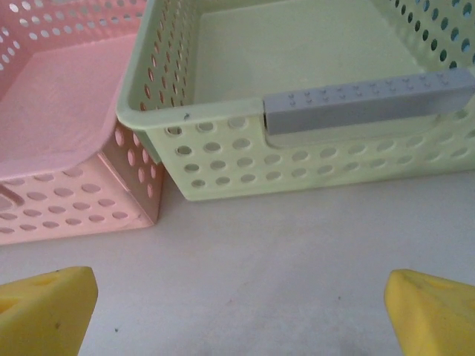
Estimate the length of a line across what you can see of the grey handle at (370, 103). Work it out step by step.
Actual span ≈ 1.7 cm
Edge pixels: (367, 81), (373, 122)
Apparent span = sqrt((373 - 367)^2 + (122 - 81)^2) = 41 px
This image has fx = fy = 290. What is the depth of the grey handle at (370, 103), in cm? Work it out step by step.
Depth = focal length * actual span / apparent span = 290 * 1.7 / 41 = 12.0 cm
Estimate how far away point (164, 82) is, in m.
0.190
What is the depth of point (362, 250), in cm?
15.8
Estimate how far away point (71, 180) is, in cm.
13.6
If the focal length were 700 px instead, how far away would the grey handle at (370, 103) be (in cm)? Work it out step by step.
Depth = focal length * actual span / apparent span = 700 * 1.7 / 41 = 29.0 cm
